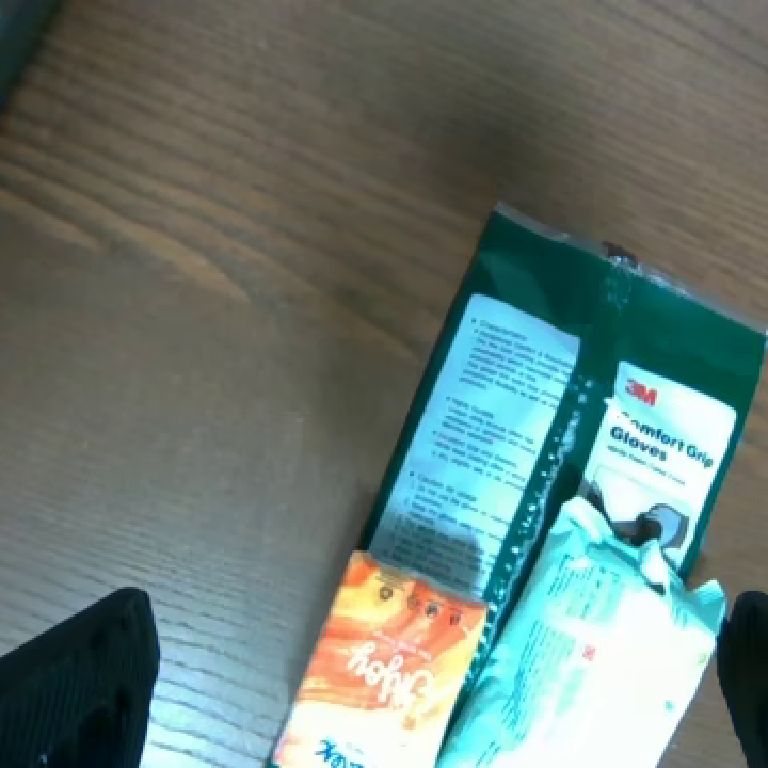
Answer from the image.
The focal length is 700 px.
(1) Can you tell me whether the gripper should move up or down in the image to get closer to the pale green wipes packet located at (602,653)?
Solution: down
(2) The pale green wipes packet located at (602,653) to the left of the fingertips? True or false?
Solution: false
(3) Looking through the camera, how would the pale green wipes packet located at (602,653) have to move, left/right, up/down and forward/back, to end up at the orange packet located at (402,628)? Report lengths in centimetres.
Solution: 7.1 centimeters left; 1.4 centimeters up; 1.4 centimeters back
